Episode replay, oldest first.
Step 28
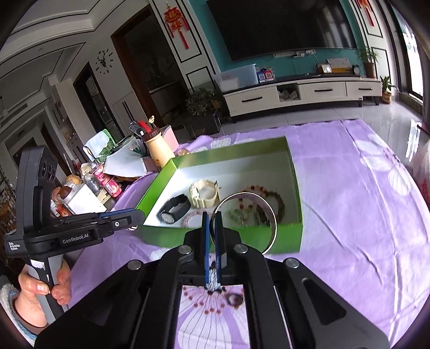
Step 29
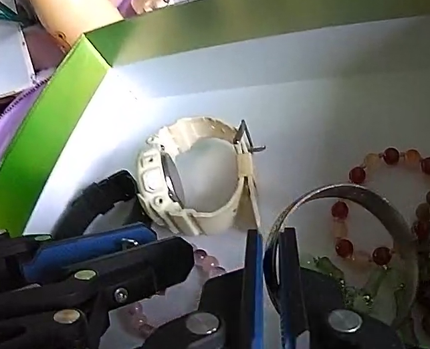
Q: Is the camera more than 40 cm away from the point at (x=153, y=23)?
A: Nope
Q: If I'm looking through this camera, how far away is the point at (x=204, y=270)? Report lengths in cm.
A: 19.9 cm
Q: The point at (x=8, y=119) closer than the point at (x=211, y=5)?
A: Nope
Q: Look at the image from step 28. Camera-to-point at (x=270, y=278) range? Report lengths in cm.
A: 5.6 cm
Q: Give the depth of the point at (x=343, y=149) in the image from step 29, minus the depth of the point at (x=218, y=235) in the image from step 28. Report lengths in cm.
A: 10.6 cm
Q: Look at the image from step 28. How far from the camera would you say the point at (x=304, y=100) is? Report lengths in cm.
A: 145.3 cm
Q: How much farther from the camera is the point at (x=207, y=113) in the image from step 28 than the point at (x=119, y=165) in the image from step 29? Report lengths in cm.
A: 155.9 cm
